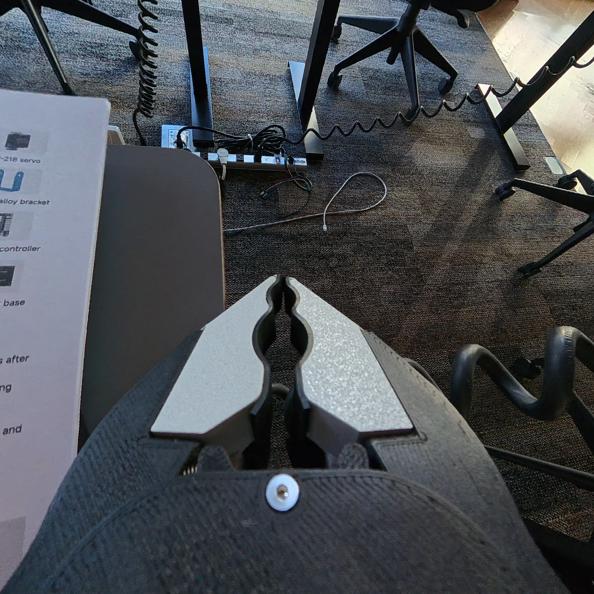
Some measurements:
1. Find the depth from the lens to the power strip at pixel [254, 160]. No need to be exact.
About 100 cm.
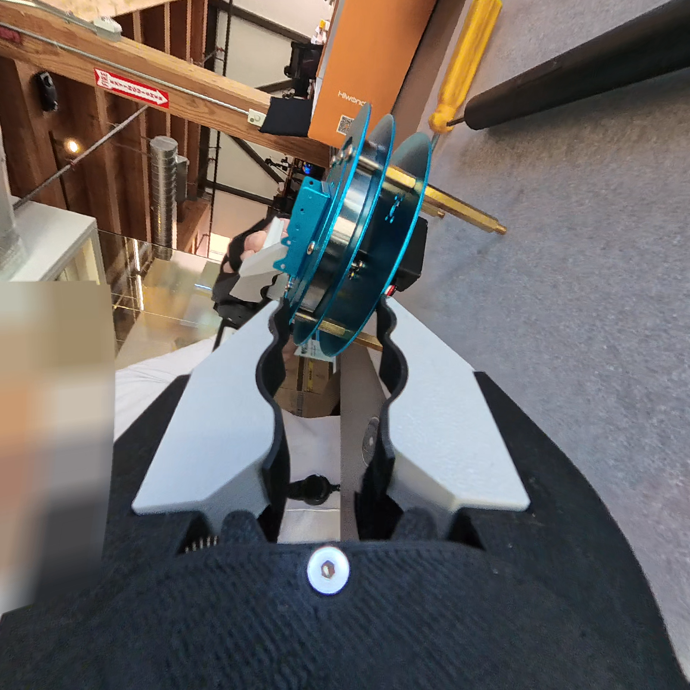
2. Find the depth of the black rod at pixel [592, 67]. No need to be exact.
About 11 cm.
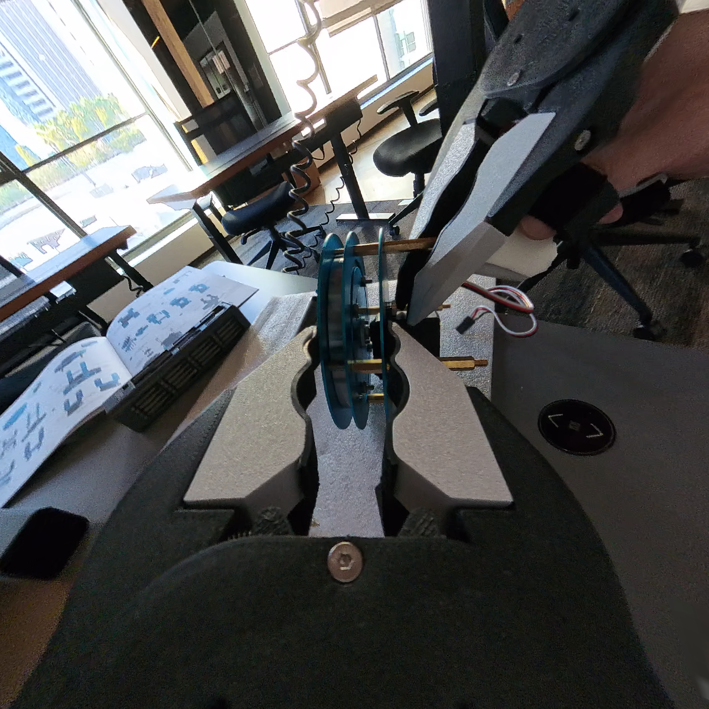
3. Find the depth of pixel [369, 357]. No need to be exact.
About 17 cm.
